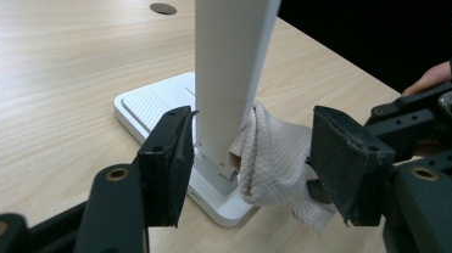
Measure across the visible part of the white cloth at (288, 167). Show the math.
Real span ≈ 5.4 cm
Opposite edges: (270, 204), (309, 128)
Span in pixels = √((309 − 270)² + (204 − 128)²) = 85 px
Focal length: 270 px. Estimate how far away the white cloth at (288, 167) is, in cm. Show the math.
Depth = focal length × real span / span in pixels = 270 × 5.4 / 85 = 17.2 cm
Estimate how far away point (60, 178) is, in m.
0.210
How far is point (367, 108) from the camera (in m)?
0.411
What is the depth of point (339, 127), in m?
0.085
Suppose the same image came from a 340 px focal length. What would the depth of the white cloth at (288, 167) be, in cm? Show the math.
Depth = focal length × real span / span in pixels = 340 × 5.4 / 85 = 21.6 cm
